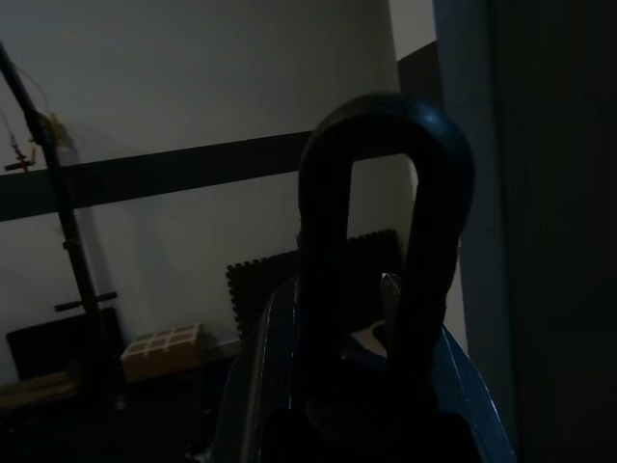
Which one is closer up, the surface at <401, 107> or the surface at <504, 317>? Return JSON.
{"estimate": "surface at <401, 107>"}
the surface at <446, 33> further from lens than the surface at <469, 166>
Return JSON.
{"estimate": true}
Tell me the distance from the viewpoint to the surface at <491, 117>. (Unit: mm) Return JSON.
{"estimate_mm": 869}
please estimate depth for the surface at <462, 356>
(Unit: mm) Return JSON.
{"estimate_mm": 79}
Tell me how far into the scene the surface at <484, 28> sits, measured from the camera. (Unit: mm) Return JSON.
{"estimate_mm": 842}
Please give distance of the surface at <401, 107> from the surface at <491, 117>. (Unit: mm) Return JSON.
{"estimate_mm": 902}
how far away is the surface at <469, 166> from the surface at <504, 317>
(Unit: mm) Return JSON.
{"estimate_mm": 1002}
Please give distance of the surface at <462, 356> from the surface at <446, 33>. (Unit: mm) Return JSON.
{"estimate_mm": 912}
